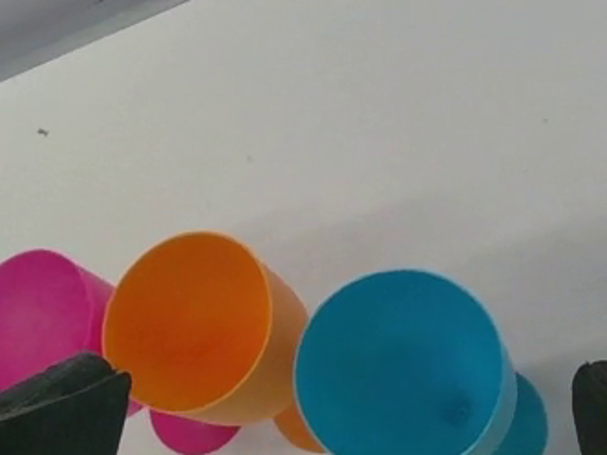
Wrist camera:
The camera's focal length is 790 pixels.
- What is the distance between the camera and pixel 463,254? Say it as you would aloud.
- forty-eight centimetres
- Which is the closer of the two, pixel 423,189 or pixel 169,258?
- pixel 169,258
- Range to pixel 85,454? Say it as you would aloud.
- thirteen centimetres
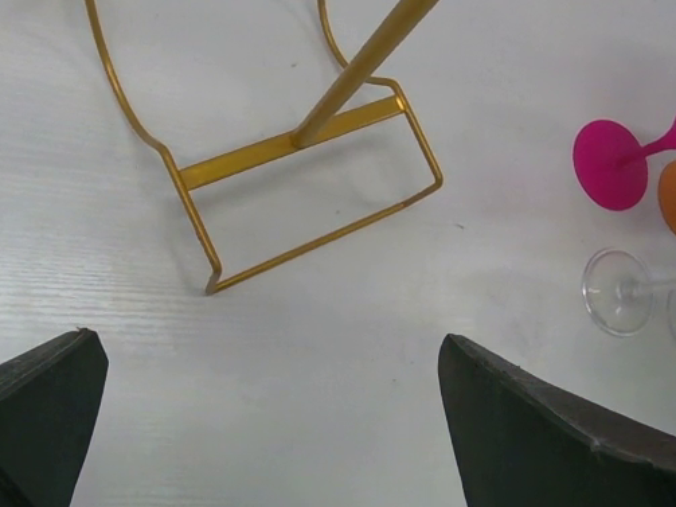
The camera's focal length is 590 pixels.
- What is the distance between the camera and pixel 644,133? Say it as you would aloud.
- fifty-one centimetres
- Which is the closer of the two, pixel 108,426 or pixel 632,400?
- pixel 108,426
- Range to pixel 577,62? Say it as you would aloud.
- forty-nine centimetres
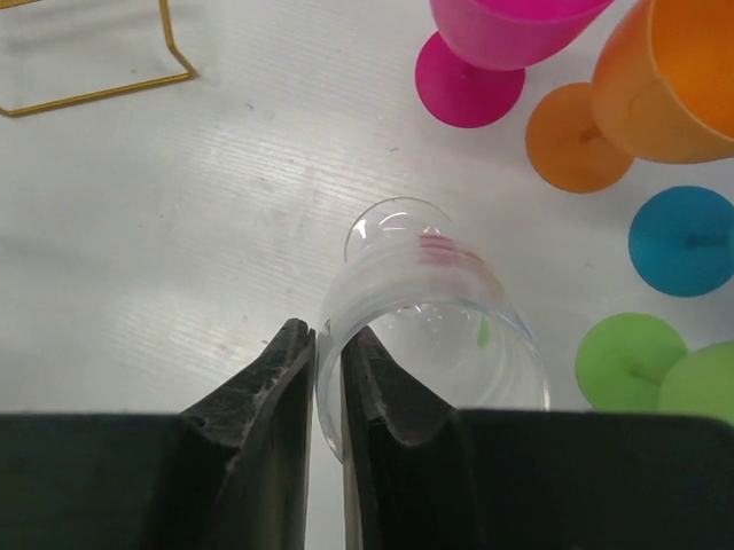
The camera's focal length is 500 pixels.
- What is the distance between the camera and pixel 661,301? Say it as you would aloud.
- thirty-five centimetres
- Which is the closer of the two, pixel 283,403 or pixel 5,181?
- pixel 283,403
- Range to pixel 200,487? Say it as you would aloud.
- four centimetres
